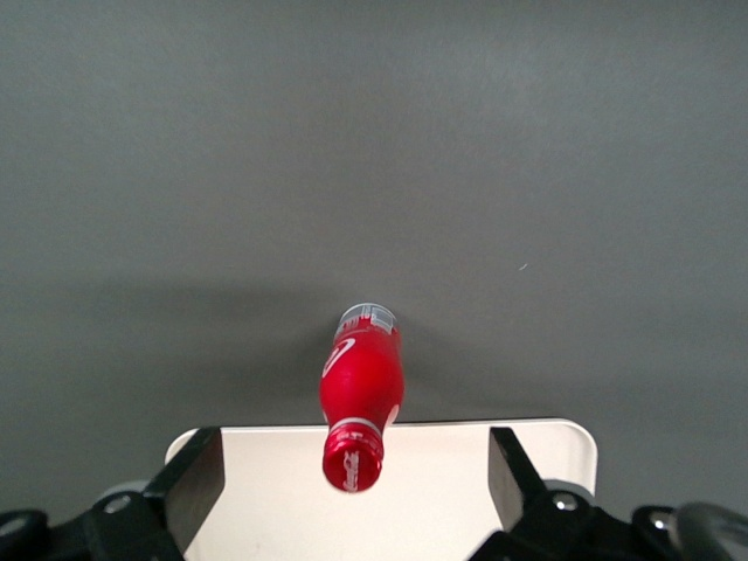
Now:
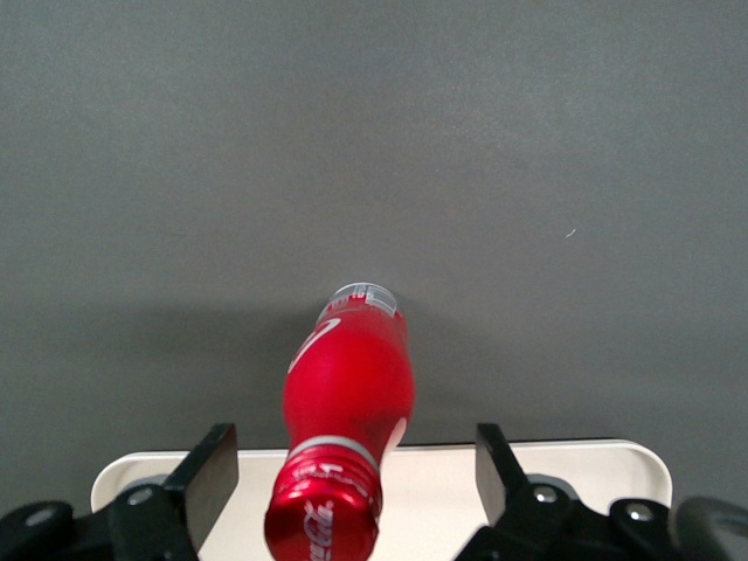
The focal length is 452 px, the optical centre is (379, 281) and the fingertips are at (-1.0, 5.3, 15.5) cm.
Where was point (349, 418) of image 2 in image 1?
[365, 407]
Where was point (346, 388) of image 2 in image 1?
[358, 390]
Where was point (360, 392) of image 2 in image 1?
[366, 392]
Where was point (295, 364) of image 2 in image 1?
[327, 371]
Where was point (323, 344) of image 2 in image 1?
[345, 359]
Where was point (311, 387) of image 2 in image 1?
[340, 388]
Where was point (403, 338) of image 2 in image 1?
[398, 350]
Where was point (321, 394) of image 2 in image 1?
[347, 393]
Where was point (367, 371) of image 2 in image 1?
[371, 379]
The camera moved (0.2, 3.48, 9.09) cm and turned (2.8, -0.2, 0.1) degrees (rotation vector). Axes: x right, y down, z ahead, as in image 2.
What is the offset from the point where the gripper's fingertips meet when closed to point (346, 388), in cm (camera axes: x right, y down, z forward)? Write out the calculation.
In image 1: (358, 390)
Lens distortion: small
With the camera's turn undone = (358, 390) rotated by (-2.8, 0.2, -0.1) degrees = (360, 414)
Disparity in y = 414 − 388 = 26 px
Pixels from centre = 414 − 281 = 133 px
Depth = (focal length × move down − pixels from centre × move ahead) ÷ disparity = (452 × 3.48 − 133 × 9.09) ÷ 26 = (1572.96 − 1208.97) ÷ 26 = 363.99 ÷ 26 = 14.0 cm
Right of the camera = (x − centre x) × depth ÷ focal length = (346 − 379) × 14.0 ÷ 452 = -1.0 cm
Down from the camera = (y − centre y) × depth ÷ focal length = (388 − 281) × 14.0 ÷ 452 = 3.3 cm
Offset = (right, down, depth) − fingertips = (-1.0, 3.3, 14.0) − (-1.0, 5.3, 15.5) = (0.0, -2.0, -1.5) cm
If I closed now, would that point be between the fingertips? no
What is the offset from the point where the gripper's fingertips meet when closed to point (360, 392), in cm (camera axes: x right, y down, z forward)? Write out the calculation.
In image 1: (366, 392)
Lens distortion: small
With the camera's turn undone = (366, 392) rotated by (-2.8, 0.2, -0.1) degrees = (368, 416)
Disparity in y = 416 − 392 = 24 px
Pixels from centre = 416 − 281 = 135 px
Depth = (focal length × move down − pixels from centre × move ahead) ÷ disparity = (452 × 3.48 − 135 × 9.09) ÷ 24 = (1572.96 − 1227.15) ÷ 24 = 345.81 ÷ 24 = 14.4 cm
Right of the camera = (x − centre x) × depth ÷ focal length = (360 − 379) × 14.4 ÷ 452 = -0.6 cm
Down from the camera = (y − centre y) × depth ÷ focal length = (392 − 281) × 14.4 ÷ 452 = 3.5 cm
Offset = (right, down, depth) − fingertips = (-0.6, 3.5, 14.4) − (-1.0, 5.3, 15.5) = (0.4, -1.8, -1.1) cm
If I closed now, would that point be between the fingertips? no
